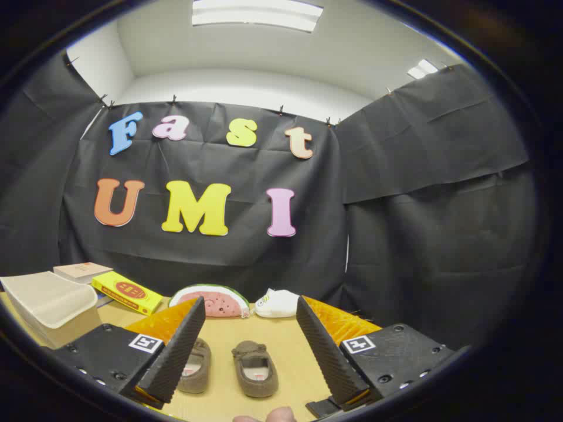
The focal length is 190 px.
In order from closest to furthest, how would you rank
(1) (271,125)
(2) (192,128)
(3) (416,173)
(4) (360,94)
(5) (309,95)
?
(3) (416,173) < (2) (192,128) < (1) (271,125) < (5) (309,95) < (4) (360,94)

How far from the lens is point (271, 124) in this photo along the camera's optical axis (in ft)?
3.734

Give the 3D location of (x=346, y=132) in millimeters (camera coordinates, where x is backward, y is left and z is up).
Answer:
(-1090, -440, 584)

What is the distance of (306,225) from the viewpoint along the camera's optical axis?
108.4cm

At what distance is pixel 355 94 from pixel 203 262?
2.201m

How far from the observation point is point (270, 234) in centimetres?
100.6

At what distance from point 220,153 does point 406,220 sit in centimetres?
104.5

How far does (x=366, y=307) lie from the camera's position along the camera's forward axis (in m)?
0.803

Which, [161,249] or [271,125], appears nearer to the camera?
[161,249]

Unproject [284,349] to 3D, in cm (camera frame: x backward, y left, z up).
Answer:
(-39.8, -2.7, -45.2)

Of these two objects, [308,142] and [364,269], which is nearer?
[364,269]

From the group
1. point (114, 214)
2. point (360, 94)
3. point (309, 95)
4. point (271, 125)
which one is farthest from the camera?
point (360, 94)

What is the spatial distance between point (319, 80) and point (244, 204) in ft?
5.394

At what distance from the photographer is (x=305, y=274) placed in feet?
3.343

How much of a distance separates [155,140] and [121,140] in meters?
0.273

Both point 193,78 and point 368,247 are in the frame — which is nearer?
point 368,247

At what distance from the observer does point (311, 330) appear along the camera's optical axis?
0.104m

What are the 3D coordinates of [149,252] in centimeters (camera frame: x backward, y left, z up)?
(-77.8, 67.5, -25.0)

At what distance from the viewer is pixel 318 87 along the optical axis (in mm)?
1384

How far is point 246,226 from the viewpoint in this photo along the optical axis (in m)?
0.980

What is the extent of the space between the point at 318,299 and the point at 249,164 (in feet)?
3.284

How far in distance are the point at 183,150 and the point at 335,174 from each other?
936 millimetres

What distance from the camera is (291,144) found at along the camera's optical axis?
3.706 feet
